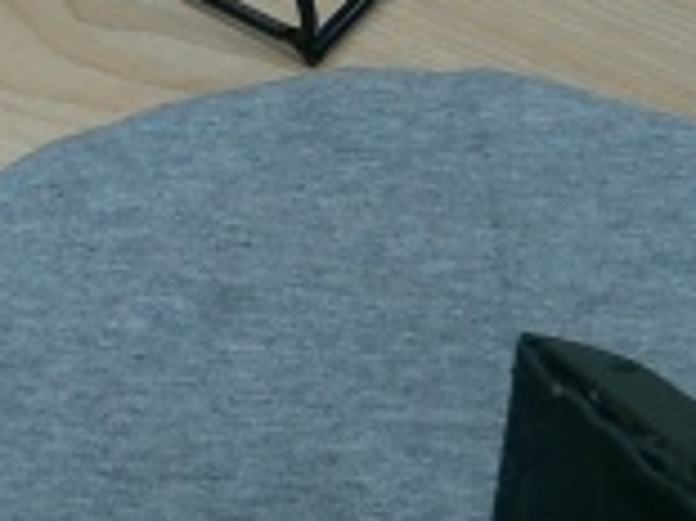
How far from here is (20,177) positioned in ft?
0.57

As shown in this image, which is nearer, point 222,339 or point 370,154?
point 222,339

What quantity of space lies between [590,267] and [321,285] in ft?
0.15

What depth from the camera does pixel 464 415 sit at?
16.3cm

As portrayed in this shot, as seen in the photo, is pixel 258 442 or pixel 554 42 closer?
pixel 258 442

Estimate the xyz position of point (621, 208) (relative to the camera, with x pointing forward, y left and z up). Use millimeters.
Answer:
(188, -47, 8)

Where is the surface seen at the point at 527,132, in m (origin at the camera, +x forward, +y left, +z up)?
(0.195, -0.032, 0.023)

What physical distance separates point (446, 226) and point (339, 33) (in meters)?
0.05

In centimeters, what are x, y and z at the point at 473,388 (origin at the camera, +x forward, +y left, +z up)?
(16.5, -1.9, -2.1)

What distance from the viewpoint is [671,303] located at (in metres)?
0.18

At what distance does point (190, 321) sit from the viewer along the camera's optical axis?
0.538ft

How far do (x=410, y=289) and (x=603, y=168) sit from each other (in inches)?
1.75

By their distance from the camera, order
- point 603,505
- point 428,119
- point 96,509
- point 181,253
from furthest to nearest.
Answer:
1. point 428,119
2. point 181,253
3. point 96,509
4. point 603,505

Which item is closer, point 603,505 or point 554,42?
point 603,505

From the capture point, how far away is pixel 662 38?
224 millimetres

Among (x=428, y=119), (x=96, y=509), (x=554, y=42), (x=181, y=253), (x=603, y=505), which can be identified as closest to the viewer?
(x=603, y=505)

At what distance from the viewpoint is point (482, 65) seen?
214mm

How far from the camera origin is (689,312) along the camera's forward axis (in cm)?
17.8

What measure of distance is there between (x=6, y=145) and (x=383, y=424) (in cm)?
9.1

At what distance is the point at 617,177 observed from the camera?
0.19 meters

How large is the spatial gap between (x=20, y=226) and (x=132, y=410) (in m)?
0.04

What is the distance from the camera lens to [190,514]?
0.15 meters
